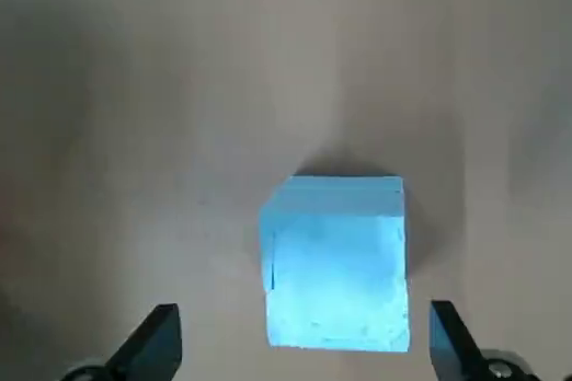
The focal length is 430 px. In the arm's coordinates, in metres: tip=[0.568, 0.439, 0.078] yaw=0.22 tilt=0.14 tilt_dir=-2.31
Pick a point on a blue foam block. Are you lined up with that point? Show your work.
Blue foam block: at (336, 263)
Going straight down, the gripper lands at: (311, 298)
Gap right in the image: about 0.009 m
Gap up in the image: about 0.014 m
Image right, in the arm's axes = (cos(yaw), sin(yaw)) = (cos(0.22), sin(0.22)) = (0.976, 0.218)
Image up, in the arm's axes = (-sin(yaw), cos(yaw)) = (-0.218, 0.976)
Move = gap right * image right + gap up * image up = 0.009 * (0.976, 0.218) + 0.014 * (-0.218, 0.976) = (0.006, 0.016) m
Goal = tip + move = (0.568, 0.439) + (0.006, 0.016) = (0.574, 0.455) m
Distance to move = sqrt(0.006^2 + 0.016^2) = 0.017 m
Lined up (within 0.02 m)? 0.017 < 0.02, so yes
